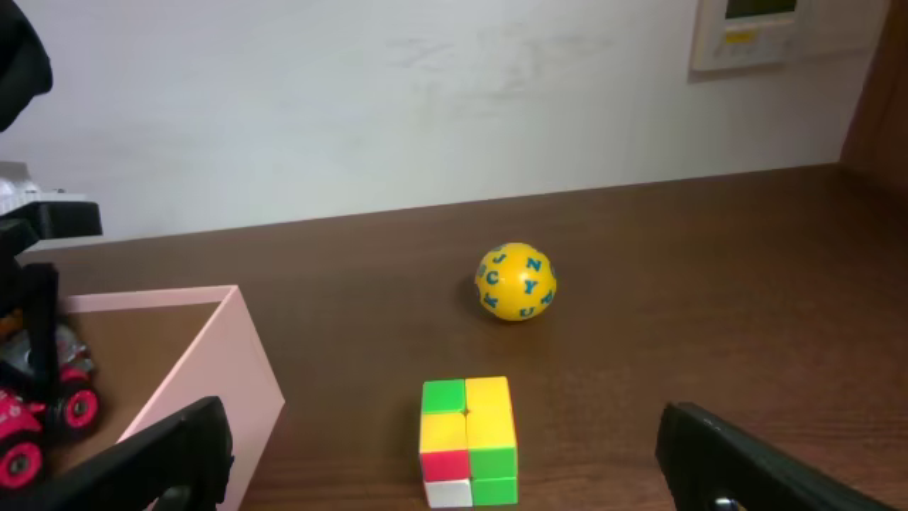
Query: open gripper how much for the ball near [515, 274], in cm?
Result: 6.3
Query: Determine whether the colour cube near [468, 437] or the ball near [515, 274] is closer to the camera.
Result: colour cube
